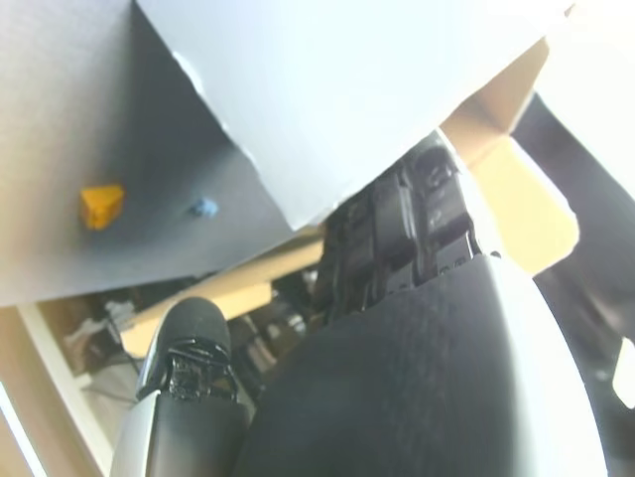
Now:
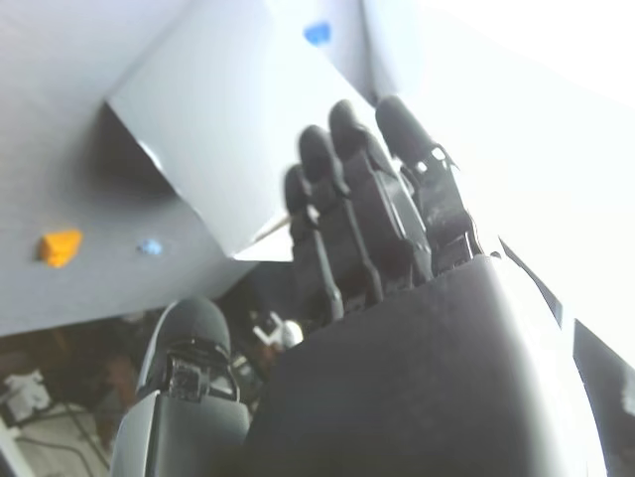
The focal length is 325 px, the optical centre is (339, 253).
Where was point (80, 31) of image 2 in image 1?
out of view
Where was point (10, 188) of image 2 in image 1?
[25, 129]
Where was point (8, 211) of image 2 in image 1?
[29, 159]
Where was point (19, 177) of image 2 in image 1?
[33, 114]
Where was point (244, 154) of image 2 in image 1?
[324, 65]
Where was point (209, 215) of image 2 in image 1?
[269, 166]
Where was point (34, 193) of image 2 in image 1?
[57, 137]
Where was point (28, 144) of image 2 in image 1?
[35, 66]
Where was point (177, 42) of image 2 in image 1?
out of view
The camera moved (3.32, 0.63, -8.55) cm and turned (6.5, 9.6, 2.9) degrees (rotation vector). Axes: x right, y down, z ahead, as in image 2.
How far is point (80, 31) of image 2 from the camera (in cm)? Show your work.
In image 1: out of view, so can't triangulate
Estimated depth ≈ 20.7 cm
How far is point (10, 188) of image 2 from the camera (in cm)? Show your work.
In image 1: (25, 129)
Lens distortion: too large to triangulate
Estimated depth ≈ 25.8 cm
